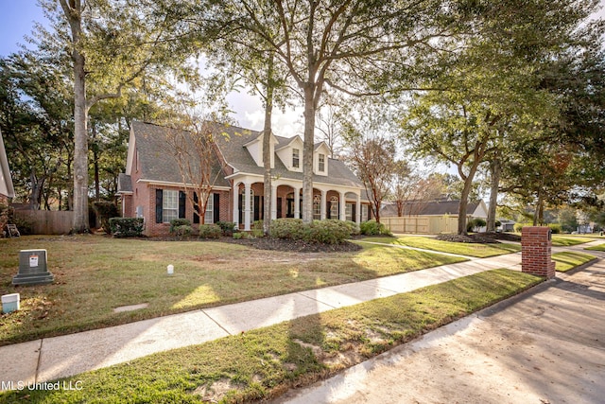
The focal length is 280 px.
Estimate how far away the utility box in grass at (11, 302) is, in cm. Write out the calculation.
Endpoints: (10, 293), (10, 313)
Physical size: about 26.0 cm
Size in pixels = 313 - 293 = 20 px
Distance = focal length * physical size / size in pixels = 280 * 26.0 / 20 = 364.0 cm
